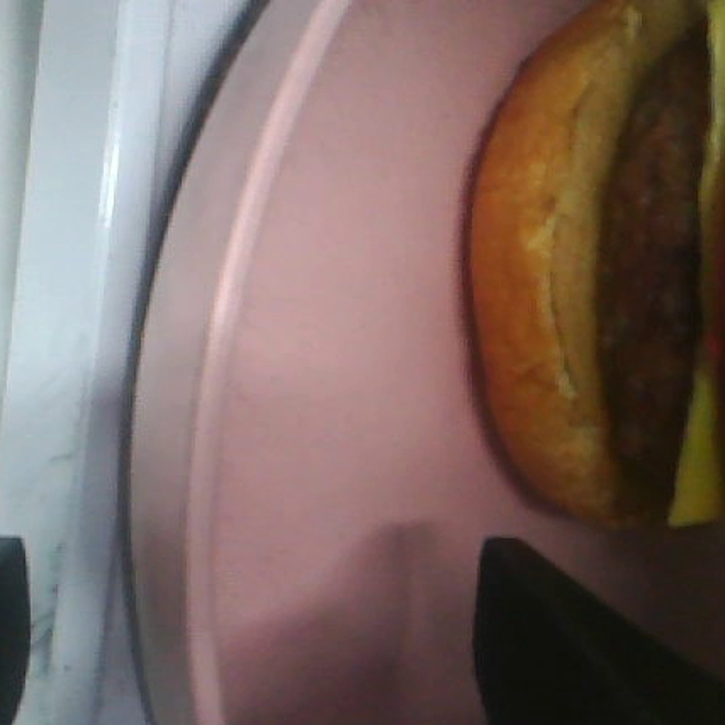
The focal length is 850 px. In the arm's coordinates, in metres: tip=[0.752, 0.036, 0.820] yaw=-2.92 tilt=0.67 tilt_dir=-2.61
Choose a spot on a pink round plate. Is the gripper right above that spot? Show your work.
Pink round plate: at (308, 427)
Going straight down, the gripper lands at: (228, 578)
Offset right in the picture ≈ 0.019 m
Offset up in the picture ≈ 0.020 m
Picture right, in the arm's axes = (cos(yaw), sin(yaw)) = (cos(-2.92), sin(-2.92)) = (-0.976, -0.220)
Picture up, in the arm's axes = (-sin(yaw), cos(yaw)) = (0.220, -0.976)
Move = offset right × picture right + offset up × picture up = 0.019 × (-0.976, -0.220) + 0.020 × (0.220, -0.976) = (-0.014, -0.024) m
Target = tip + move = (0.752, 0.036) + (-0.014, -0.024) = (0.738, 0.012) m
Distance to move = √((-0.014)² + (-0.024)²) = 0.028 m
Lined up (within 0.02 m)? 0.028 ≥ 0.02, so no
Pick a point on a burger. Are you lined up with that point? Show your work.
Burger: at (639, 255)
Going straight down, the gripper lands at: (228, 578)
Offset right in the picture ≈ 0.058 m
Offset up in the picture ≈ 0.048 m
Picture right, in the arm's axes = (cos(yaw), sin(yaw)) = (cos(-2.92), sin(-2.92)) = (-0.976, -0.220)
Picture up, in the arm's axes = (-sin(yaw), cos(yaw)) = (0.220, -0.976)
Move = offset right × picture right + offset up × picture up = 0.058 × (-0.976, -0.220) + 0.048 × (0.220, -0.976) = (-0.046, -0.060) m
Target = tip + move = (0.752, 0.036) + (-0.046, -0.060) = (0.706, -0.024) m
Distance to move = √((-0.046)² + (-0.060)²) = 0.076 m
Lined up (within 0.02 m)? 0.076 ≥ 0.02, so no
